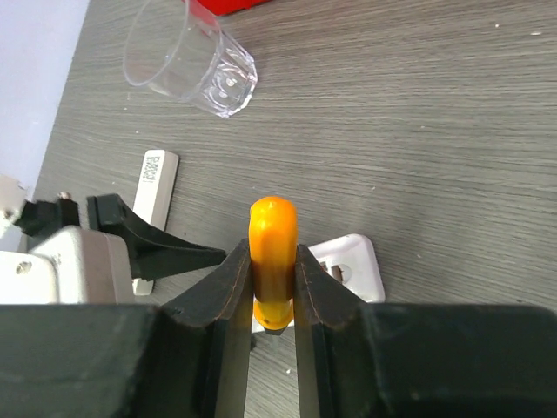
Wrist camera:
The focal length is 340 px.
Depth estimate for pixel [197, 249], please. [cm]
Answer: 26.3
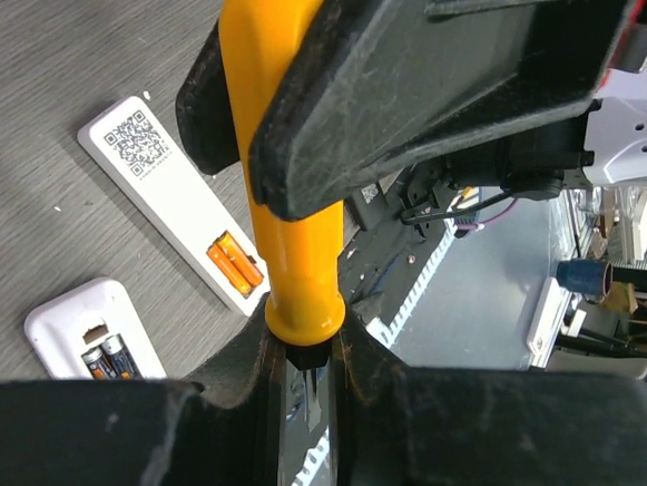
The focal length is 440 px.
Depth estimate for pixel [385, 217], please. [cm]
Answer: 42.2
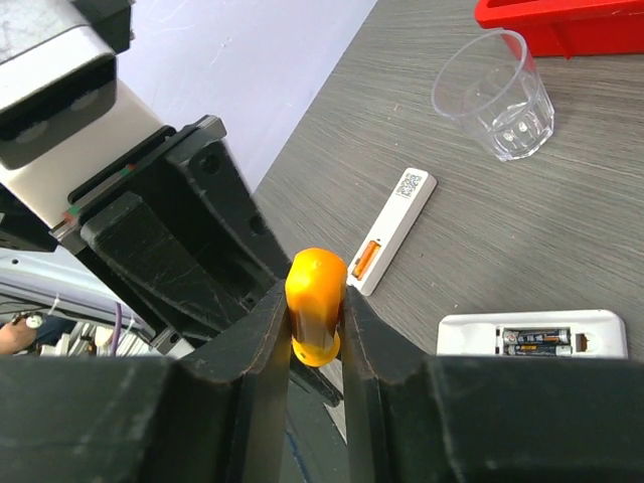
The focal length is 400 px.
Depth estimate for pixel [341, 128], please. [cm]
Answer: 61.7
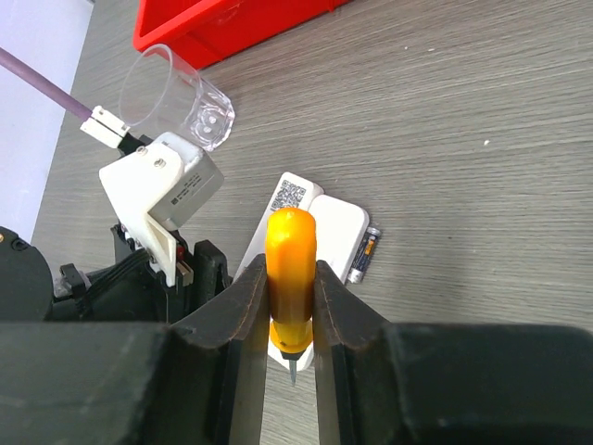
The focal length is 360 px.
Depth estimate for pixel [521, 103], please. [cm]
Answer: 23.0
